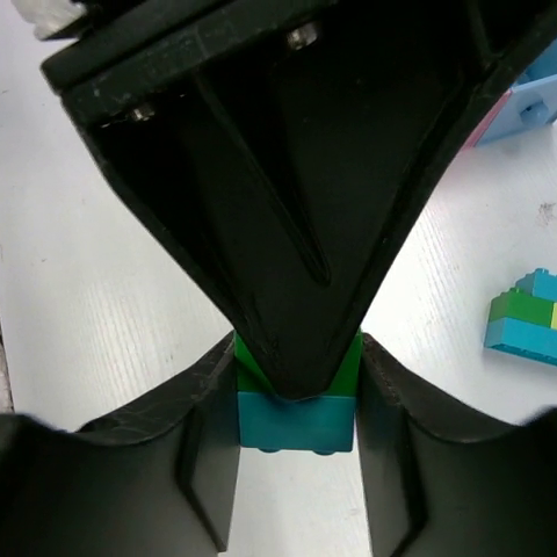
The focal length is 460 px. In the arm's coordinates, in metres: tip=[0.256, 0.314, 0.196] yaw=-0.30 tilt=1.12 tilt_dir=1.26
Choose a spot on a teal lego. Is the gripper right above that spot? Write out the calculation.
Teal lego: at (294, 427)
Where the gripper would land: (299, 340)
Error right in the image ≈ -0.002 m
Error up in the image ≈ -0.026 m
Image right, in the arm's axes = (cos(yaw), sin(yaw)) = (cos(-0.30), sin(-0.30)) = (0.955, -0.296)
Image up, in the arm's axes = (-sin(yaw), cos(yaw)) = (0.296, 0.955)
Move = error right × image right + error up × image up = -0.002 × (0.955, -0.296) + (-0.026) × (0.296, 0.955) = (-0.010, -0.024) m
Target = tip + move = (0.256, 0.314) + (-0.010, -0.024) = (0.246, 0.290) m
Length of the move = √((-0.010)² + (-0.024)²) = 0.026 m
Lined up (within 0.02 m)? 0.026 ≥ 0.02, so no
